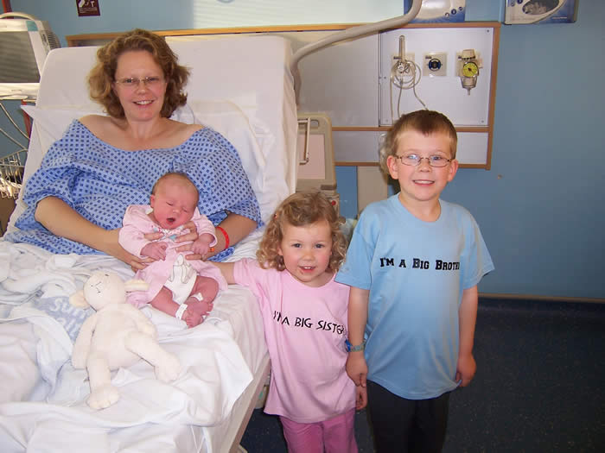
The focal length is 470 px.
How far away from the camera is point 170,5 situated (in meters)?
2.58

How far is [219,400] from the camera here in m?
0.96

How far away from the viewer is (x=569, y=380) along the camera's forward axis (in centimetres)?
201

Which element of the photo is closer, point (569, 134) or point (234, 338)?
point (234, 338)

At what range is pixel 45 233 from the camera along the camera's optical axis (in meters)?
1.53

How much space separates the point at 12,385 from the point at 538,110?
95.4 inches

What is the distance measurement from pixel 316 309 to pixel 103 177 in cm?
82

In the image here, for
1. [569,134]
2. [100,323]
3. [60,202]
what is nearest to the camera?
[100,323]

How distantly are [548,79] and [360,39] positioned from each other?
0.93 metres

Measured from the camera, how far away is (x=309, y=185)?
213cm

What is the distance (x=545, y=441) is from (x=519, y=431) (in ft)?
0.30

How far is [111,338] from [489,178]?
2116 millimetres

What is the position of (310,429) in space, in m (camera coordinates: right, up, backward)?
(0.02, -0.59, -1.38)

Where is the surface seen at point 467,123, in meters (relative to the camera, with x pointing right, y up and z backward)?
(0.83, 0.52, -2.37)

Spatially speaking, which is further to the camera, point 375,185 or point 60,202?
point 375,185

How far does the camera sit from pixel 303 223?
1239 mm

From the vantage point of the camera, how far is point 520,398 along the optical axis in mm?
1920

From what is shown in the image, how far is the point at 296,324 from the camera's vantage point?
4.18 ft

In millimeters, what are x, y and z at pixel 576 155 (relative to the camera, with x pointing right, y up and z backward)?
(1379, 357, -2379)

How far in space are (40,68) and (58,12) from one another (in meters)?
0.49

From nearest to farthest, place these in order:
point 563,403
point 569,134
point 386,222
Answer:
1. point 386,222
2. point 563,403
3. point 569,134

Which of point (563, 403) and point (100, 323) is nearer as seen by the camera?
point (100, 323)

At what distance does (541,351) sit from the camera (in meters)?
2.23
